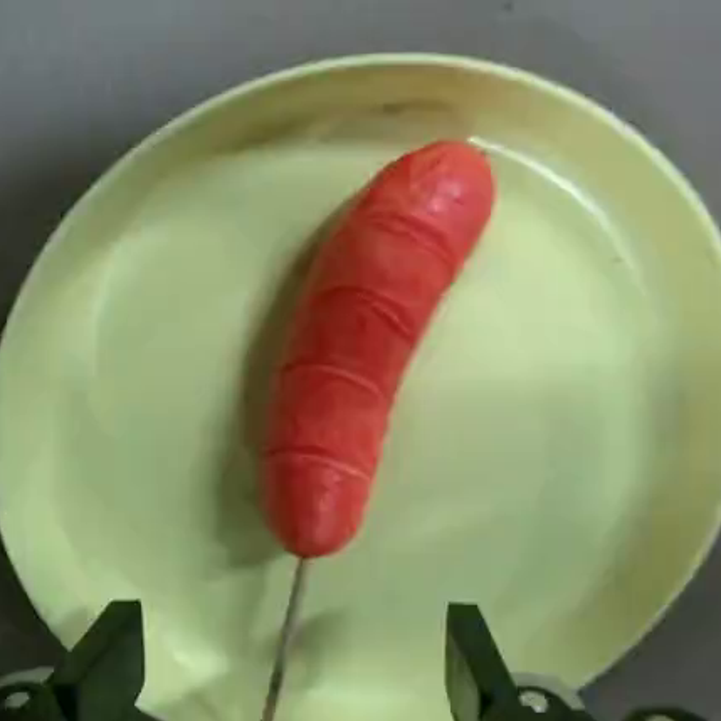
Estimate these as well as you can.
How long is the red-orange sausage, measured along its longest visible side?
99 millimetres.
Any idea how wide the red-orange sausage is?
28 millimetres.
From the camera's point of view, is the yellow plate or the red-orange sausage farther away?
The yellow plate.
